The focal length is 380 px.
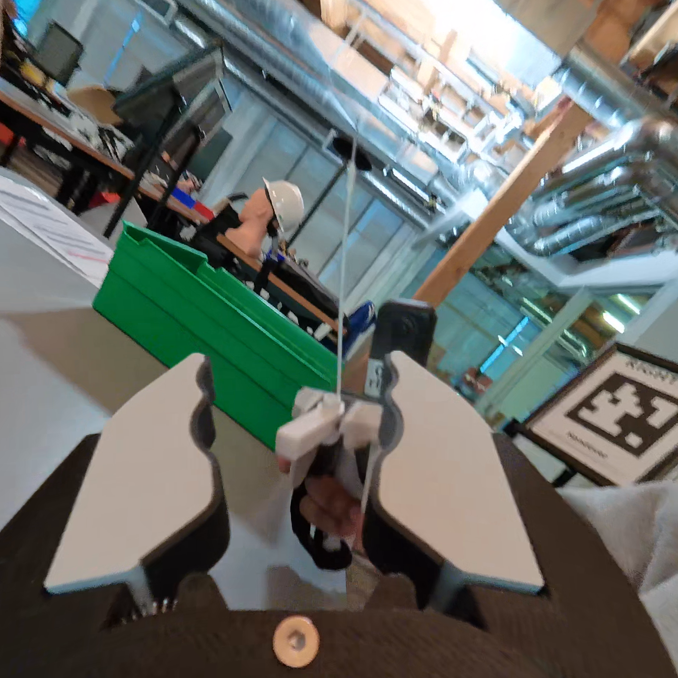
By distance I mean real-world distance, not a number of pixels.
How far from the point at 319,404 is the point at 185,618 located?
0.449ft

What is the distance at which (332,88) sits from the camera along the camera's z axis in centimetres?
507.6

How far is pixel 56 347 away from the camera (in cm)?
30.0

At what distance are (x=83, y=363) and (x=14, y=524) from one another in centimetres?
29.3

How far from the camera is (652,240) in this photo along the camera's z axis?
3.54 m

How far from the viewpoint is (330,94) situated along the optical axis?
5.10 m

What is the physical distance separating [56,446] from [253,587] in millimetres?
148

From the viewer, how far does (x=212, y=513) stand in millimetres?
66

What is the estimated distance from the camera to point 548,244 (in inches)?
157.79

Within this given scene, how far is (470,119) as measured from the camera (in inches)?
183.70

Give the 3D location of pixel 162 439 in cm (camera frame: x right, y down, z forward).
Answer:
(-4.1, 2.4, 8.2)

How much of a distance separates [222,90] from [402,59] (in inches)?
159.65

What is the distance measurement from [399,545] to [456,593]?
0.01 meters

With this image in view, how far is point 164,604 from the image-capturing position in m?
0.06

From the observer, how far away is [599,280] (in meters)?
3.85

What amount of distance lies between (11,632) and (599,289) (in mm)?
4477

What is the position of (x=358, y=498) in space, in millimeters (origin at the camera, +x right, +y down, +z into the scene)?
(11, 108, 247)

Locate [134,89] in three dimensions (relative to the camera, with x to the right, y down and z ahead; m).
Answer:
(-0.515, -0.604, 0.975)
